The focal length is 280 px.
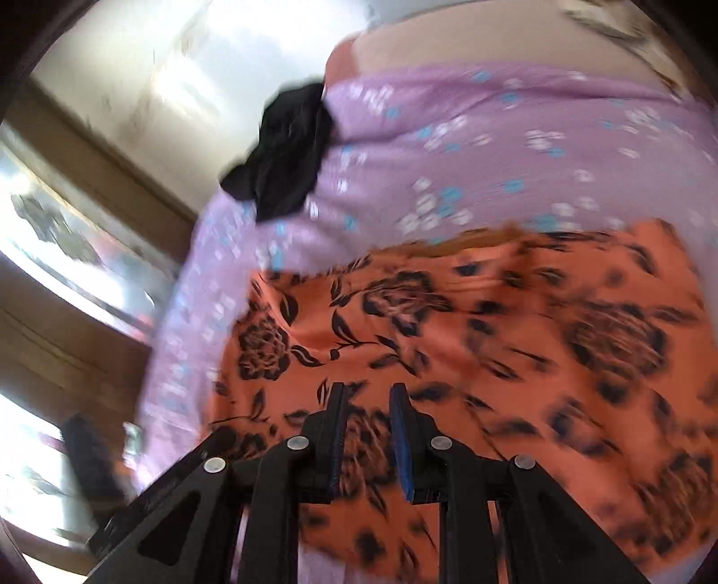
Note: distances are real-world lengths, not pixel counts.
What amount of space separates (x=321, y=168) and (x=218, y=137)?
2.322 ft

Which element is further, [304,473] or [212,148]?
[212,148]

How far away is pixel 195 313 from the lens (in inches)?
18.07

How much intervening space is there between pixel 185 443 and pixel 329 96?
2.141 feet

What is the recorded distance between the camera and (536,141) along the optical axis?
0.26 m

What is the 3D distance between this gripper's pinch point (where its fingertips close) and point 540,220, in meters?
0.23

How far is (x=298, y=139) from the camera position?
441mm

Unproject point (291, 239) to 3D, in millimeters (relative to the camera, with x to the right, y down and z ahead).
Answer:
(-110, -113, 398)

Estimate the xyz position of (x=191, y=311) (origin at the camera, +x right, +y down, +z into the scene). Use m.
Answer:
(-0.341, -0.005, 0.473)

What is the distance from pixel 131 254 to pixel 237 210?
0.55 meters

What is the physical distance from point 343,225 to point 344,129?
0.803 ft

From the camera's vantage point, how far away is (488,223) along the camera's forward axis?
24.9 cm

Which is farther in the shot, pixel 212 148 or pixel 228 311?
pixel 212 148

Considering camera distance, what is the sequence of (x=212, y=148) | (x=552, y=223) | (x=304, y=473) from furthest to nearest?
(x=212, y=148) > (x=552, y=223) > (x=304, y=473)

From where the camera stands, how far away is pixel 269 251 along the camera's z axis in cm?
41.4

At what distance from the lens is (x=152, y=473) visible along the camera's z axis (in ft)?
1.06

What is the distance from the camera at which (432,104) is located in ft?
1.11

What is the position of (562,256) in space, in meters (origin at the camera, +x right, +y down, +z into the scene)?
(0.149, -0.043, 0.165)

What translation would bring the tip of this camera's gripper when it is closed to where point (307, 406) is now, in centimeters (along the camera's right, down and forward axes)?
(-4.9, 4.3, 9.7)

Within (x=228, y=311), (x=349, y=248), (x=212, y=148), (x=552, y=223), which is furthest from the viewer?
(x=212, y=148)

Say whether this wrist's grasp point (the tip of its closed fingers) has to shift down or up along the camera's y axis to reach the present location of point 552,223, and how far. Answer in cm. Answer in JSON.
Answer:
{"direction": "up", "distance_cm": 12.5}

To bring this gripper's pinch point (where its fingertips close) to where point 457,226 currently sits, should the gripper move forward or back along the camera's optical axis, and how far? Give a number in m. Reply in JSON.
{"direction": "forward", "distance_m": 0.135}

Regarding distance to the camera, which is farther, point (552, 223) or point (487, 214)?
point (487, 214)

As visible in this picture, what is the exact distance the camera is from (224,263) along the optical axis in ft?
1.59

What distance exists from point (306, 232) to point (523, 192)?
0.969 feet

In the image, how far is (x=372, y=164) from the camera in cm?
38.6

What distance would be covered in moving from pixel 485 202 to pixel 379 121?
0.909ft
